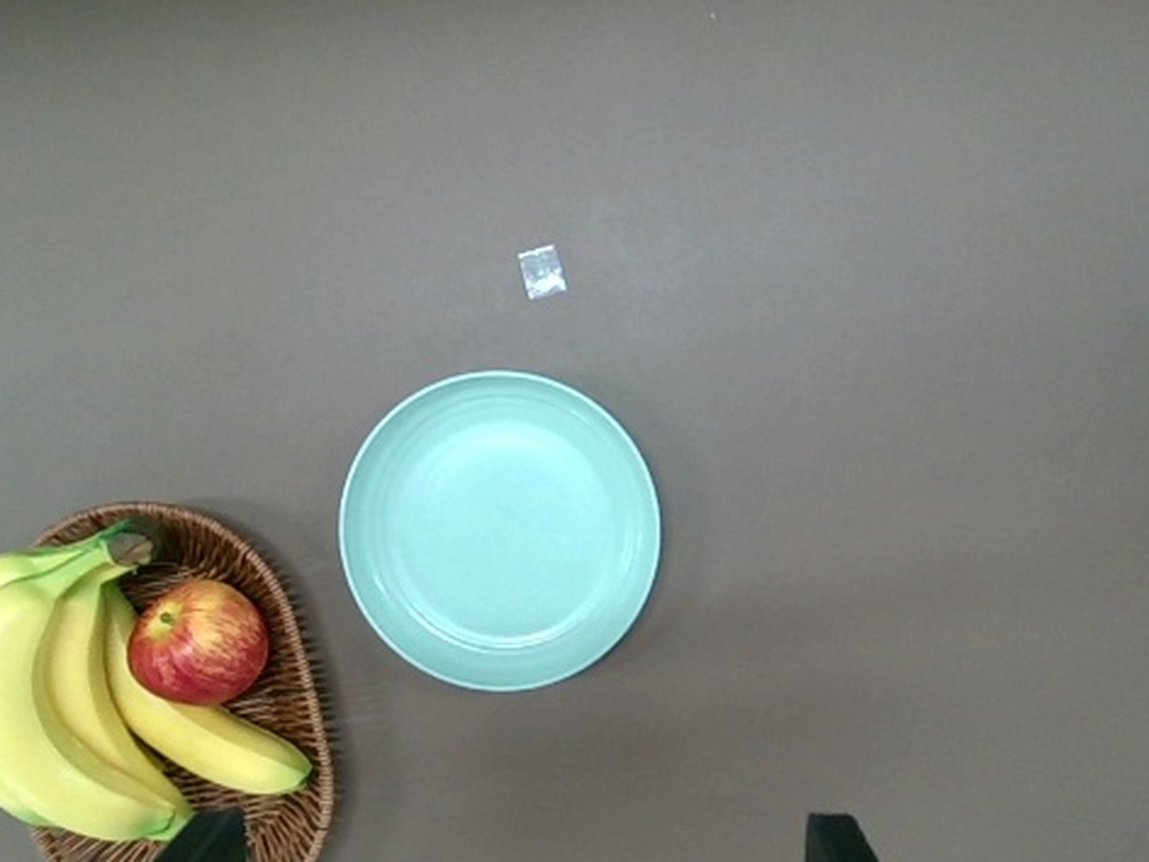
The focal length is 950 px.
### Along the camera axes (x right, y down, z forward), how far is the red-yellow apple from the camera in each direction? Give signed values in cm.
(-22.8, 9.7, 55.2)

